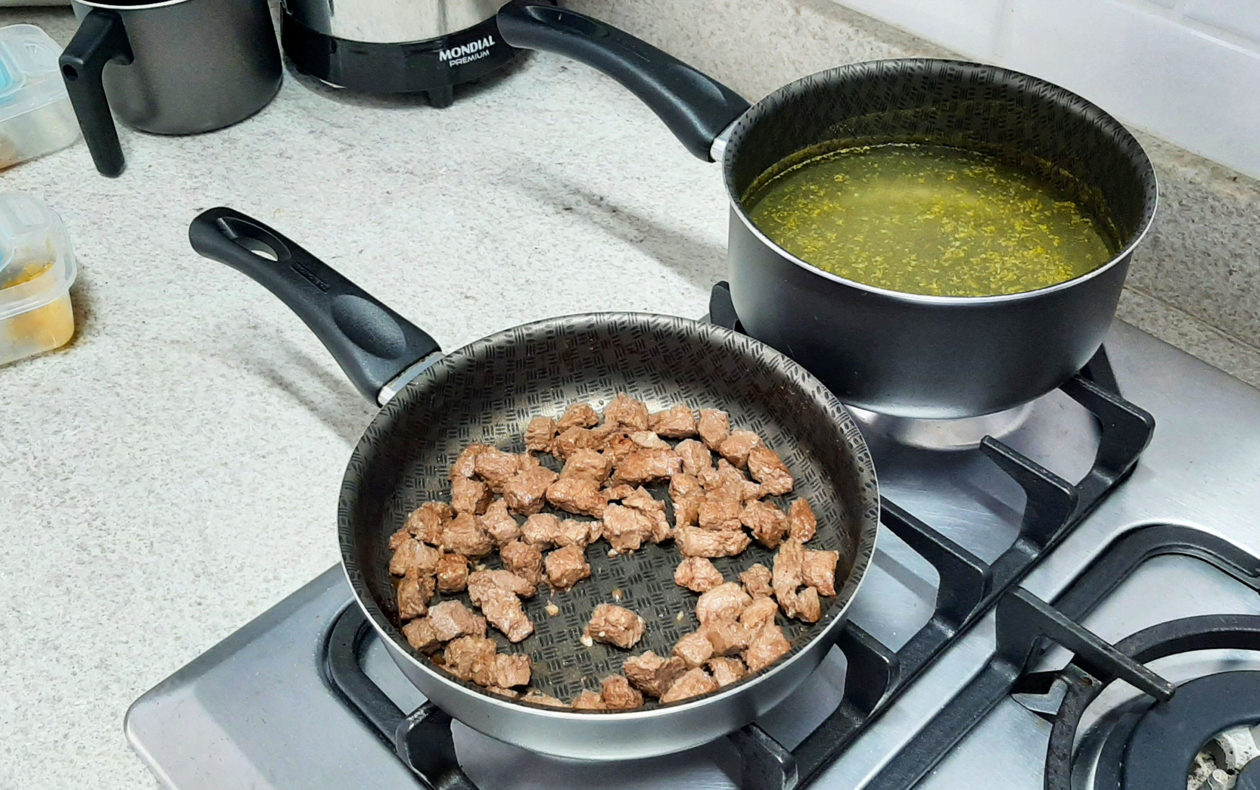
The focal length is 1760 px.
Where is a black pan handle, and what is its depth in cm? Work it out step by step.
Location: (316, 299)
Endpoints: (198, 216), (410, 367)
Size in the image = sqrt((410 - 198)^2 + (367 - 216)^2) = 260 px
Real size: about 12.7 cm
Depth = focal length * real size / size in the image = 1760 * 12.7 / 260 = 86.0 cm
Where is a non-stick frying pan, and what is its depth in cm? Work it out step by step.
Location: (496, 420)
Endpoints: (189, 238), (829, 642)
Size in the image = sqrt((829 - 189)^2 + (642 - 238)^2) = 757 px
Real size: about 36.6 cm
Depth = focal length * real size / size in the image = 1760 * 36.6 / 757 = 85.1 cm
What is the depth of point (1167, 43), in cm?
90.5
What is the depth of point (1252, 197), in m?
0.892
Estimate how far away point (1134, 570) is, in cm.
82.4
